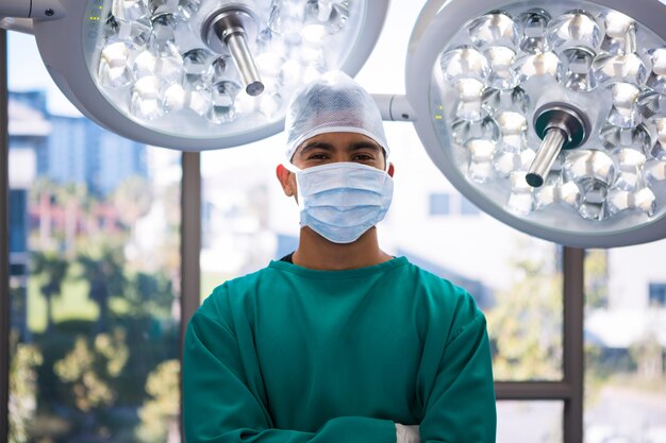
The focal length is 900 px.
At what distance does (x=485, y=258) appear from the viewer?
3.54m

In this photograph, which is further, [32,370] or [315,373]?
[32,370]

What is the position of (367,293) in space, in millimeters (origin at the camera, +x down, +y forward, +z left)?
(144, 1776, -69)

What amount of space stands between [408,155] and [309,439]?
194 centimetres

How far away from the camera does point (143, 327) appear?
341cm

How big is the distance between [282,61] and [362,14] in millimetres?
197

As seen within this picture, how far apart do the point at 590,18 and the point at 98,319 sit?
8.08 ft

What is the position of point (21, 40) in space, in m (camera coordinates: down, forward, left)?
(-0.67, 3.31, 1.15)

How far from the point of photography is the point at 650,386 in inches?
140

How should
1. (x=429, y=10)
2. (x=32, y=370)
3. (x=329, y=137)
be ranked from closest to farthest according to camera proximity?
1. (x=429, y=10)
2. (x=329, y=137)
3. (x=32, y=370)

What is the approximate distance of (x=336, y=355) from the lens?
1.72 m

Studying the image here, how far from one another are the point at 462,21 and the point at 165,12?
0.49 metres

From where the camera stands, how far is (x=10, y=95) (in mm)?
3320

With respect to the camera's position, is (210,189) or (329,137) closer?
(329,137)

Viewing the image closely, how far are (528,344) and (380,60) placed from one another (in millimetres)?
1287

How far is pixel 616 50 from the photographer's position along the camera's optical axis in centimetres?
142

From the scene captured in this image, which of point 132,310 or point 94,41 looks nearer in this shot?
point 94,41

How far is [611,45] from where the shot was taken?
4.66ft

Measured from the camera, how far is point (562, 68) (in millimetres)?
1508

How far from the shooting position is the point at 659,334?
354cm

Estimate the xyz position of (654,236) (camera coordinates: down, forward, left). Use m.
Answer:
(0.03, 1.55, -0.56)

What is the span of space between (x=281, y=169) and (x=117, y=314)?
5.83 feet

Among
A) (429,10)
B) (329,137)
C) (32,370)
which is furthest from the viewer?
(32,370)
